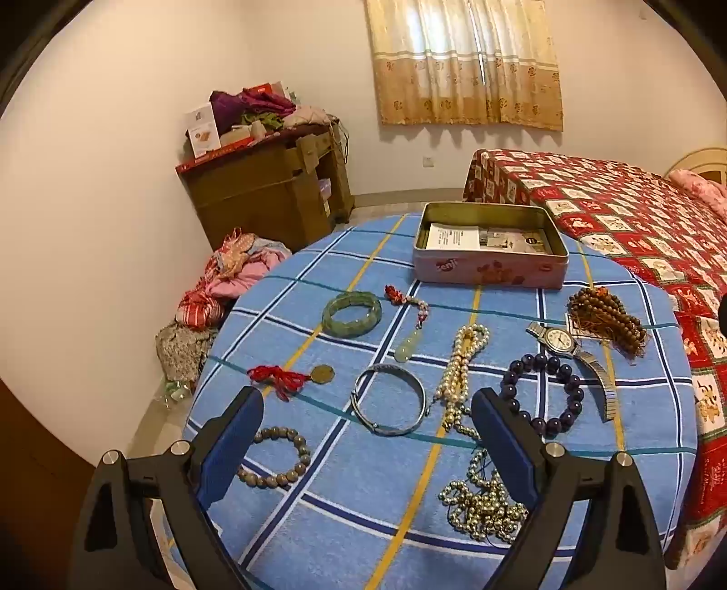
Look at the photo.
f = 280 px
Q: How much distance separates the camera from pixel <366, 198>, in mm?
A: about 2243 millimetres
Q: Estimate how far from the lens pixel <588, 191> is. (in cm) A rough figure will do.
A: about 57 centimetres
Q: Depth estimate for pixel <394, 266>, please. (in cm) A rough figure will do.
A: about 38 centimetres
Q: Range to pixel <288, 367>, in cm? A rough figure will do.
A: about 27 centimetres
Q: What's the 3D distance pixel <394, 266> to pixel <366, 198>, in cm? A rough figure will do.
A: about 207 centimetres
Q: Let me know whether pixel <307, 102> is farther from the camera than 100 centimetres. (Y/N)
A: Y
